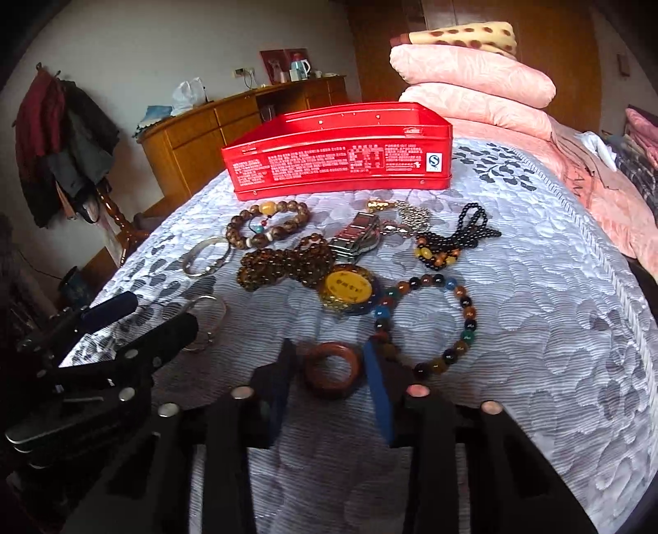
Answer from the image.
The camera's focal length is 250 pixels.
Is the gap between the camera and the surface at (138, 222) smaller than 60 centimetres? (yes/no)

no

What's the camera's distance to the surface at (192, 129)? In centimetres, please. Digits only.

119.0

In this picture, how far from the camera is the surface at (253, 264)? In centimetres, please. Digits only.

17.1

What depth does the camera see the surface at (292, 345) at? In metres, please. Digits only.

0.120

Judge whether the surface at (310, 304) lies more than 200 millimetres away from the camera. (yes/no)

no

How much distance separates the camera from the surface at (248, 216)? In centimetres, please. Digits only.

23.5

